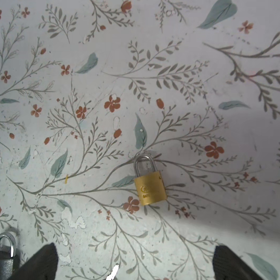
Question: Tell me whether the plain key at <108, 279> sits left of the fingers.
1: No
2: Yes
Answer: 2

Question: How far ahead of the fingertips, along the gripper's axis, is the plain key at <108, 279>?
1: 2.6 cm
2: 6.6 cm
3: 1.6 cm
4: 4.1 cm
Answer: 4

Question: What is the distance that the fingertips are from the brass padlock at <150, 187>?
1: 6.7 cm
2: 1.4 cm
3: 3.9 cm
4: 2.3 cm
Answer: 1

Question: For pointing straight at the plain key at <108, 279>, is the needed shift up or down in the camera frame?
1: up
2: down
Answer: 2

